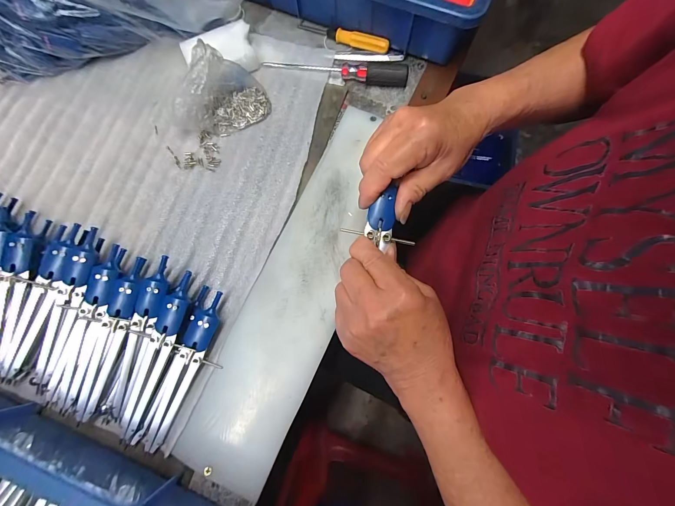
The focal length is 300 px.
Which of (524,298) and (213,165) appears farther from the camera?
(213,165)

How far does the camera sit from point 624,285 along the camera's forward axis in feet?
0.47

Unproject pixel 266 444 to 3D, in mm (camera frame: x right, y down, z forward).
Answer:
(-63, 171, 266)

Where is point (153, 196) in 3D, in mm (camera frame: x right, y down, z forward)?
(-205, -63, 331)

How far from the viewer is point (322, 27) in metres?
0.39

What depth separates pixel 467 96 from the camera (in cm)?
23.3

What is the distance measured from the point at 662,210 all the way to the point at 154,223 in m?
0.40

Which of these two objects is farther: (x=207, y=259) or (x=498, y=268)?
(x=207, y=259)

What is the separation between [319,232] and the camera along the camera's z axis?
0.32 metres

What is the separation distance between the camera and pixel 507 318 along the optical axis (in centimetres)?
19.6

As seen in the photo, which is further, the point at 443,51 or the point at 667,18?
the point at 443,51

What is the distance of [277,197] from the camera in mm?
328

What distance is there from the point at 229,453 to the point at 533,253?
0.962ft

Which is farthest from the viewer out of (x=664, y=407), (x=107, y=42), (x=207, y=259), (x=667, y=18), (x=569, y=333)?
(x=107, y=42)

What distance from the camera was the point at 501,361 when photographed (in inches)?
7.49

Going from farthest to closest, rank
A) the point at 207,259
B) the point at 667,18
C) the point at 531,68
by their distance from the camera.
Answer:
the point at 207,259, the point at 531,68, the point at 667,18

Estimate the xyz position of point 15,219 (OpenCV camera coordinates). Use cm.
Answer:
(-34.2, -3.5, 31.6)

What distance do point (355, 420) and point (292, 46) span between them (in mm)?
948

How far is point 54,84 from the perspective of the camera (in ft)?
1.19

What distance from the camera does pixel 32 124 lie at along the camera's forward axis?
35.4 centimetres

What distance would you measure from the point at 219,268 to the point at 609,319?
305 mm

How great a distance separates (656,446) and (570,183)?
0.14 metres
